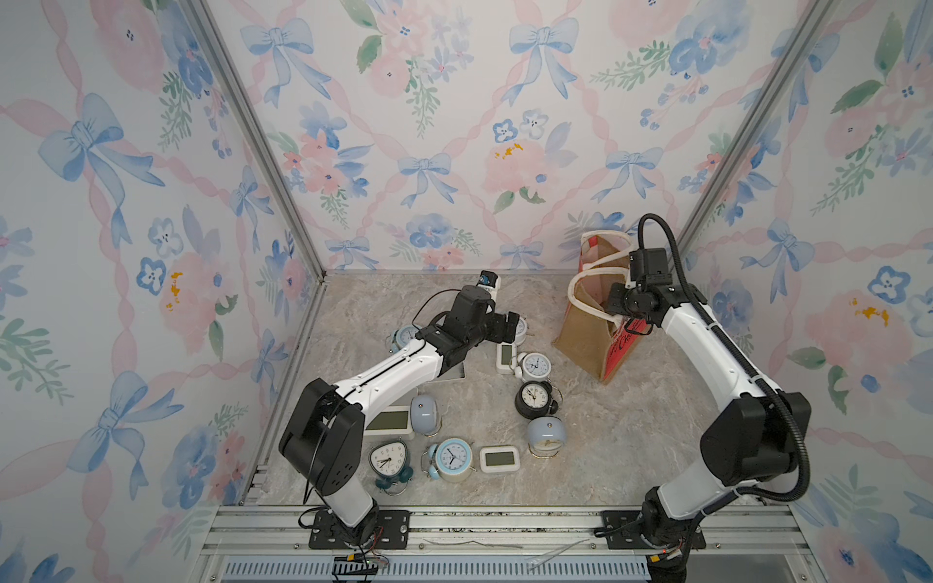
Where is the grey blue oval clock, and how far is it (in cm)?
(423, 411), 83.1 cm
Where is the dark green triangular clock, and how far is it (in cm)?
(388, 459), 80.9 cm
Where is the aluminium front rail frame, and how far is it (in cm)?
(442, 534), 76.5 cm
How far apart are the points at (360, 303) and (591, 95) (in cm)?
85.4
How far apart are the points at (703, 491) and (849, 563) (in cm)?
40.1
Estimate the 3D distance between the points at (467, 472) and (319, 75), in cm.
94.4
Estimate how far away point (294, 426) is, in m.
0.476
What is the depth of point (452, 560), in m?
0.732
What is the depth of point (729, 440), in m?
0.463
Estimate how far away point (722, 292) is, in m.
1.004
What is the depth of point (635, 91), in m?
0.840
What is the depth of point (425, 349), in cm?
59.7
